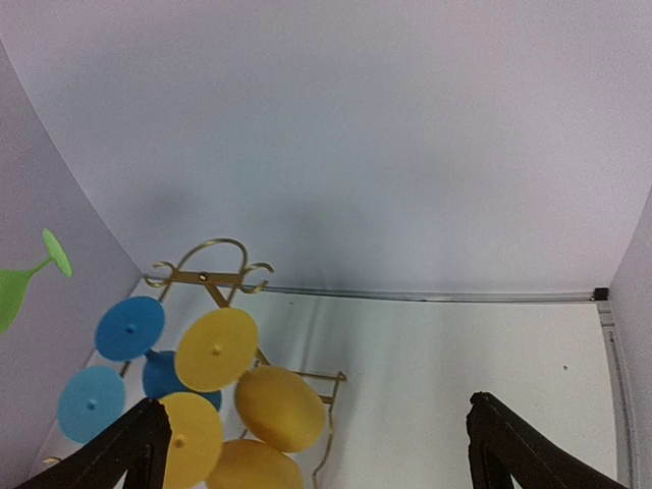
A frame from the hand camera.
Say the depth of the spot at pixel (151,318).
28.8 centimetres

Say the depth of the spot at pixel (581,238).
47.3 centimetres

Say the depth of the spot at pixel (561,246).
49.6 centimetres

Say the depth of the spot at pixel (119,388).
23.8 centimetres

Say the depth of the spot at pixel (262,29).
38.8 centimetres

